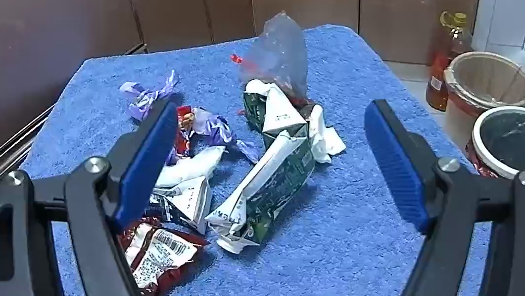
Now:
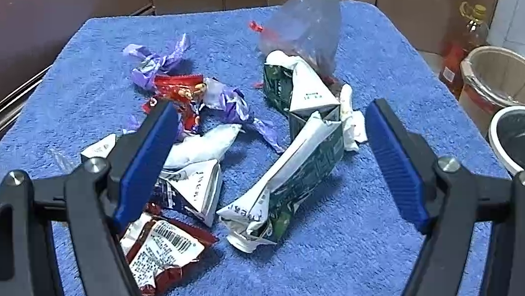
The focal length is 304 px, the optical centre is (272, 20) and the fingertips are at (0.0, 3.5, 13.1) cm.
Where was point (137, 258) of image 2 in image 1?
[142, 263]
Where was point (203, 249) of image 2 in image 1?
[196, 250]
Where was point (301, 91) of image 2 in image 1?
[272, 114]
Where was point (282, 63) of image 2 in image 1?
[258, 90]
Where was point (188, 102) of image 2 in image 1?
[178, 130]
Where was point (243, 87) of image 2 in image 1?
[228, 114]
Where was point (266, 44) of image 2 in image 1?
[246, 75]
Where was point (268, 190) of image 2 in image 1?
[244, 197]
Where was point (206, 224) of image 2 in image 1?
[199, 232]
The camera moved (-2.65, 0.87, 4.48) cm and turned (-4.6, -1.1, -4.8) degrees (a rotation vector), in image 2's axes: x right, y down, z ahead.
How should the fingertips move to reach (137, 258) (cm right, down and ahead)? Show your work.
Same point in image 1: (142, 263)
Lens distortion: too large to triangulate
Depth ≈ 16.4 cm
Right of the camera ≈ -10.5 cm
Down from the camera ≈ 18.4 cm
Offset = (right, down, depth) - fingertips = (-10.5, 18.4, 16.4) - (0.0, 3.5, 13.1) = (-10.5, 14.9, 3.3) cm
Between the fingers? no
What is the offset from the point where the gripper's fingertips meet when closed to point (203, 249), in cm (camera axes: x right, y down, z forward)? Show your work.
Same point in image 1: (196, 250)
Lens distortion: too large to triangulate
Depth ≈ 17.1 cm
Right of the camera ≈ -5.0 cm
Down from the camera ≈ 16.6 cm
Offset = (right, down, depth) - fingertips = (-5.0, 16.6, 17.1) - (0.0, 3.5, 13.1) = (-5.0, 13.1, 4.0) cm
Between the fingers? no
